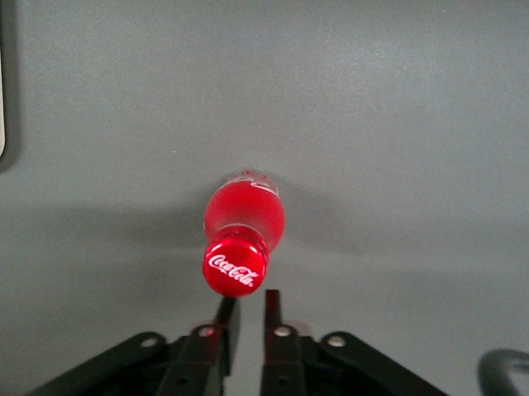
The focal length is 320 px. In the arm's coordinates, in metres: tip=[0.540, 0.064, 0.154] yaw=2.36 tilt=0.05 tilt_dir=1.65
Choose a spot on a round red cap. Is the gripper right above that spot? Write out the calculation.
Round red cap: at (235, 263)
Going straight down, the gripper lands at: (253, 226)
Offset right in the image ≈ -0.003 m
Offset up in the image ≈ 0.033 m (measured in the arm's xy plane; from this camera angle, the point appears below the landing spot)
Image right, in the arm's axes = (cos(yaw), sin(yaw)) = (cos(2.36), sin(2.36)) = (-0.710, 0.704)
Image up, in the arm's axes = (-sin(yaw), cos(yaw)) = (-0.704, -0.710)
Move = offset right · image right + offset up · image up = -0.003 · (-0.710, 0.704) + 0.033 · (-0.704, -0.710) = (-0.021, -0.026) m
Target = tip + move = (0.540, 0.064) + (-0.021, -0.026) = (0.519, 0.038) m
Length of the move = √((-0.021)² + (-0.026)²) = 0.033 m
Lined up (within 0.02 m)? 0.033 ≥ 0.02, so no
